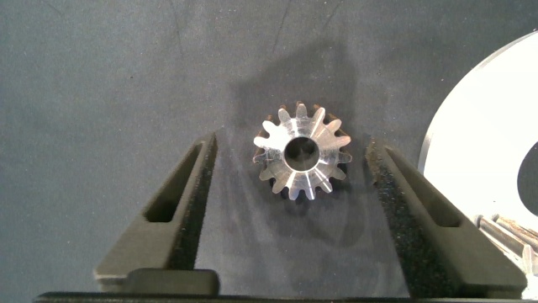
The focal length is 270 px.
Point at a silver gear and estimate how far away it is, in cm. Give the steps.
Location: (301, 156)
Endpoints: (302, 103), (302, 189)
Size in pixels = 189 − 103 = 86 px
Real size ≈ 3.7 cm
Distance from the camera = focal length × real size / size in pixels = 270 × 3.7 / 86 = 11.6 cm
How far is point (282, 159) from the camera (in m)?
0.12
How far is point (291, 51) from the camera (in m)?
0.13
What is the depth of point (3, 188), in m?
0.16
